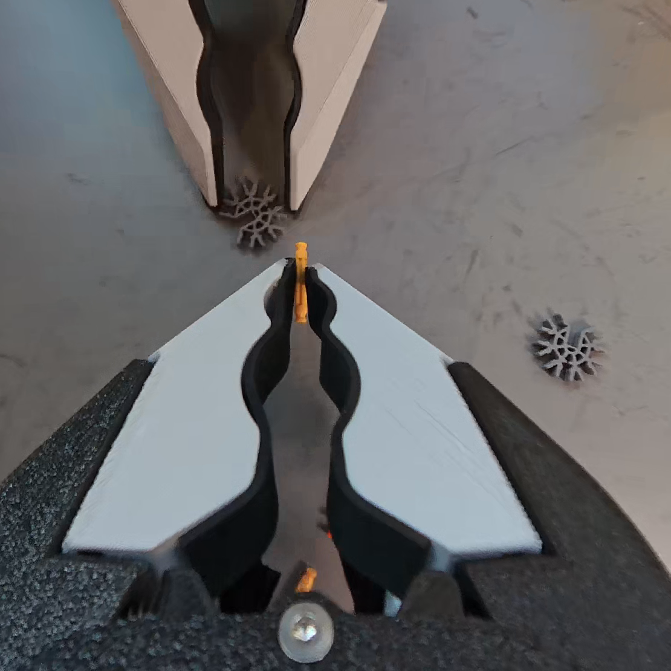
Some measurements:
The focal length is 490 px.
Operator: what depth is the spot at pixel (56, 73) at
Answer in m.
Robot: 0.165 m
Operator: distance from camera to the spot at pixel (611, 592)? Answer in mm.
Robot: 63 mm
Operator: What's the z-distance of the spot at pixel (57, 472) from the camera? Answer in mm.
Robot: 72 mm
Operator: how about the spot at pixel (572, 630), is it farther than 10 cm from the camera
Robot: No
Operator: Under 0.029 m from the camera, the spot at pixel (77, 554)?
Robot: No
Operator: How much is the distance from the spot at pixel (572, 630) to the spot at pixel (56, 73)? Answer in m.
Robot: 0.210 m
